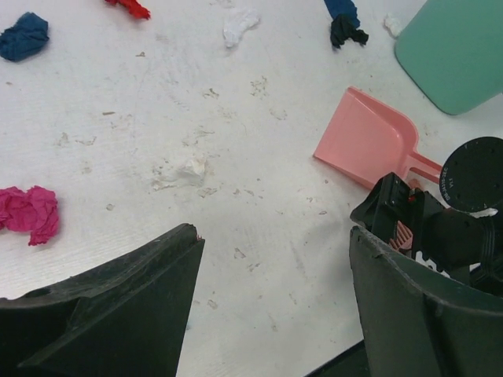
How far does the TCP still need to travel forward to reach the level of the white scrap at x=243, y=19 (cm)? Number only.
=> 42.4
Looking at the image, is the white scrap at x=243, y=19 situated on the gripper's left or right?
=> left
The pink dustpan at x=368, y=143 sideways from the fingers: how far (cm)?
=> right by 12.5
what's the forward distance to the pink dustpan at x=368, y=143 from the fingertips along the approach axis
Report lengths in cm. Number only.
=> 29.3
